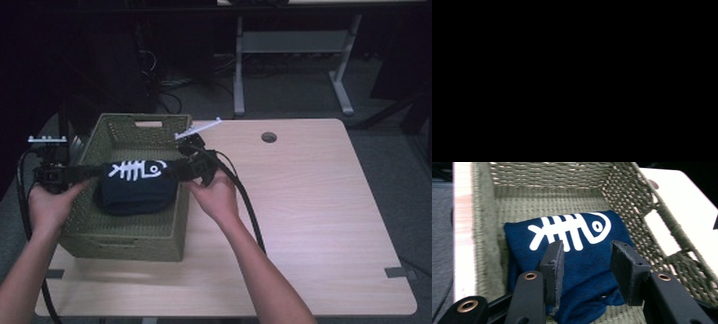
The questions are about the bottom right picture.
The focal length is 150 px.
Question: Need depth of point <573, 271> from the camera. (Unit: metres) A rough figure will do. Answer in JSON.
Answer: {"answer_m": 0.21}

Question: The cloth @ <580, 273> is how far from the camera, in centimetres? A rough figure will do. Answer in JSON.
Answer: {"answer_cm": 21}

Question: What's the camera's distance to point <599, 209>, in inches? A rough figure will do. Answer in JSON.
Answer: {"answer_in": 14}

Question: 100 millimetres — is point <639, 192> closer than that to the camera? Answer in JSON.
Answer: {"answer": false}

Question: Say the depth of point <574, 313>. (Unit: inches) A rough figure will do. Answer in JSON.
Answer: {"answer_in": 7}

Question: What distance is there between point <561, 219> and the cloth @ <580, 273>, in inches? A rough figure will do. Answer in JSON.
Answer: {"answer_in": 4}

